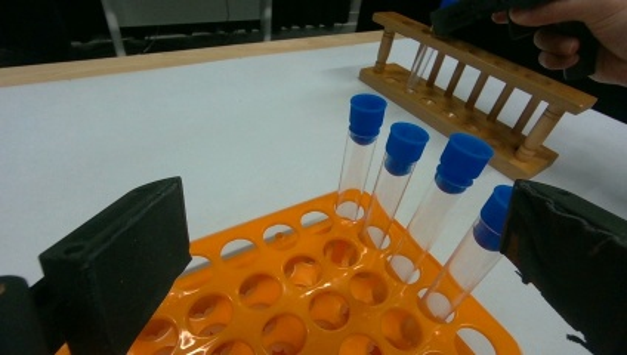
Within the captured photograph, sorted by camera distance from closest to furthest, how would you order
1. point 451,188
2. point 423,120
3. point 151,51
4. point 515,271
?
point 451,188 < point 515,271 < point 423,120 < point 151,51

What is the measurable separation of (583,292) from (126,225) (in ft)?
0.298

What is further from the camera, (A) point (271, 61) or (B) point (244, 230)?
(A) point (271, 61)

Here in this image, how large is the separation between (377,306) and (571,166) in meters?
0.326

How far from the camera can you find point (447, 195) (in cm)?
12.6

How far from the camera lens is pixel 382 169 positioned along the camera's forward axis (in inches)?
5.72

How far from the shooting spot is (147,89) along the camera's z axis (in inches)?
13.87

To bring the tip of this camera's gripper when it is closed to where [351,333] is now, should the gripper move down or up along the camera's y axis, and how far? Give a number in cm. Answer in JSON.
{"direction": "down", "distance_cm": 5.7}

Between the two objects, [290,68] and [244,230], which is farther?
[290,68]

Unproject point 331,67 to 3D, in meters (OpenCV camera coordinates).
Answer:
(0.026, -0.159, 0.459)

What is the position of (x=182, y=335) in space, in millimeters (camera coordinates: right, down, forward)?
(-51, 61, 123)

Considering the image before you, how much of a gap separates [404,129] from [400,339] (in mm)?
91

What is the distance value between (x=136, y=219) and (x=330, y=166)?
23.3 cm

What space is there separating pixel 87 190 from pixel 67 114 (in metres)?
0.115

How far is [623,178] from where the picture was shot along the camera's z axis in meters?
0.338

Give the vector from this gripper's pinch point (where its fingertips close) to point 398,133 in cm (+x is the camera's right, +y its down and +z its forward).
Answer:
(2.5, -2.6, 1.9)

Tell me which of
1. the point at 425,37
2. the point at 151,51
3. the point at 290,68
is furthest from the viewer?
the point at 151,51

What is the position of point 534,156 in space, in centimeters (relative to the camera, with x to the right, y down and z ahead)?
(22.2, -2.3, 32.1)

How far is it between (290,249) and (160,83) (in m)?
0.298

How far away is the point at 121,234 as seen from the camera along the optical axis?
61 millimetres

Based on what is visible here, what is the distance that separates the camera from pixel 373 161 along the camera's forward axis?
0.999 feet

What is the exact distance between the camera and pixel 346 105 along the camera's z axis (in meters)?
0.380

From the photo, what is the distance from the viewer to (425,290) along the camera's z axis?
0.500 feet

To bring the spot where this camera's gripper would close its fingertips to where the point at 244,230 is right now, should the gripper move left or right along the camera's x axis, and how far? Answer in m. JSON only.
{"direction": "left", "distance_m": 0.045}

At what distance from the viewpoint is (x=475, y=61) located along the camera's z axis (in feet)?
1.008

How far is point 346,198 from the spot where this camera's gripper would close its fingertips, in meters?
0.064

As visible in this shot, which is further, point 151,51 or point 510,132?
point 151,51
